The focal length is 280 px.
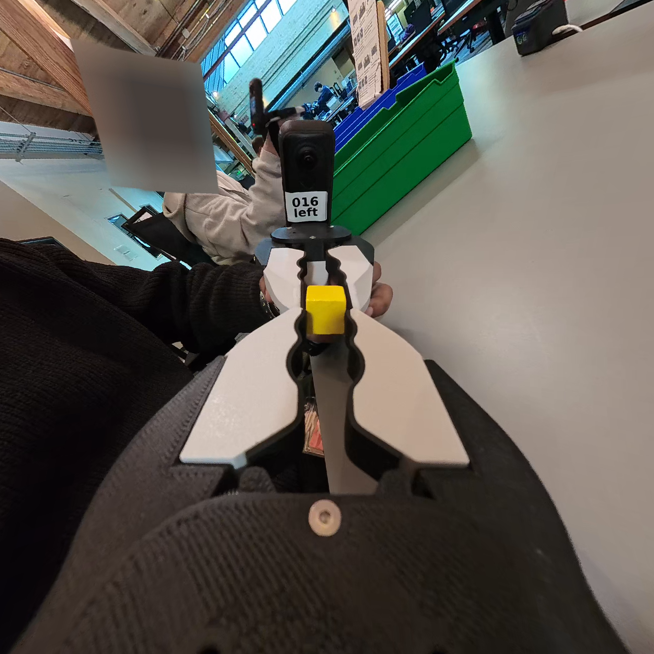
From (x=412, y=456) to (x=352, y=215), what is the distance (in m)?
0.444

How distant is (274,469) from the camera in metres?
0.073

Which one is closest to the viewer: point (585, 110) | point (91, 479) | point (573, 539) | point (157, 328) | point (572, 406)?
point (573, 539)

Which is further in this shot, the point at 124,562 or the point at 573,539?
the point at 573,539

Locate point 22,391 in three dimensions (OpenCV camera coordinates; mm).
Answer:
(-236, 49, 214)

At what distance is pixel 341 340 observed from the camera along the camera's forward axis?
0.311 metres

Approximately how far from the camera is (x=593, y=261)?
6.98 inches

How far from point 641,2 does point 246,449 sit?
0.692m

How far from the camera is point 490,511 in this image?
0.056 meters

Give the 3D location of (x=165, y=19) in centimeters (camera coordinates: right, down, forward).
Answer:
(-252.1, -481.2, 429.4)

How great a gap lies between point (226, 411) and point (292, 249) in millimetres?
170

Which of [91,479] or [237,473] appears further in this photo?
[91,479]

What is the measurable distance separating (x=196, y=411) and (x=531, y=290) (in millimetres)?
219

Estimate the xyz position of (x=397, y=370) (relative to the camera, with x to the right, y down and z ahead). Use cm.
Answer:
(2.3, 1.4, 9.1)

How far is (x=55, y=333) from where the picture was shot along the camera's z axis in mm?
272

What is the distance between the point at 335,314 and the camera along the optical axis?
0.463 ft

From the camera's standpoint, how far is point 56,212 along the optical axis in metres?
3.348

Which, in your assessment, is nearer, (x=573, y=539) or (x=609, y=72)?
(x=573, y=539)

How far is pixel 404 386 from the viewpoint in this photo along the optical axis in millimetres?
85

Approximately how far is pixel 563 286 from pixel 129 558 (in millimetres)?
239

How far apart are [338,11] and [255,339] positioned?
7440mm

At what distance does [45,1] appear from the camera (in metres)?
2.807

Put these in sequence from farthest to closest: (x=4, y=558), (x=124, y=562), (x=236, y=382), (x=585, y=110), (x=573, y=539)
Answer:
(x=585, y=110)
(x=4, y=558)
(x=573, y=539)
(x=236, y=382)
(x=124, y=562)
